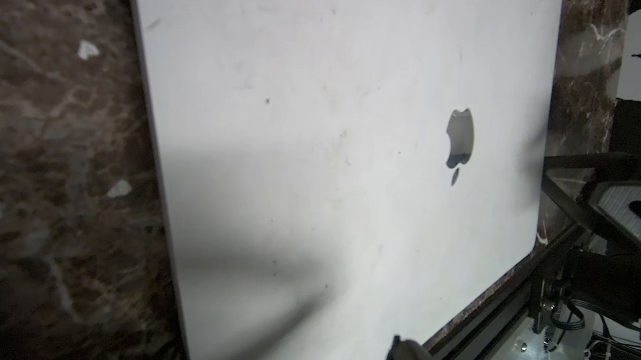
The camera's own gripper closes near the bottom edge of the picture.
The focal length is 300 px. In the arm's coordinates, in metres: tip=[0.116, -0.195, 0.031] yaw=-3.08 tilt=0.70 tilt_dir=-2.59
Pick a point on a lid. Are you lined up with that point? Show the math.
Lid: pixel (330, 160)
Spot straight below the gripper: (263, 328)
Gap right in the picture ≈ 0.026 m
Gap up in the picture ≈ 0.057 m
Picture right, in the arm's axes = (cos(yaw), sin(yaw)) = (cos(-3.08), sin(-3.08)) = (-0.998, -0.062)
Picture up, in the arm's axes = (-sin(yaw), cos(yaw)) = (0.062, -0.998)
Move = gap right × picture right + gap up × picture up = 0.026 × (-0.998, -0.062) + 0.057 × (0.062, -0.998) = (-0.022, -0.058) m
Target = tip + move = (0.116, -0.195) + (-0.022, -0.058) = (0.094, -0.253) m
Length of the move = √((-0.022)² + (-0.058)²) = 0.062 m
Lined up (within 0.02 m)? 0.062 ≥ 0.02, so no
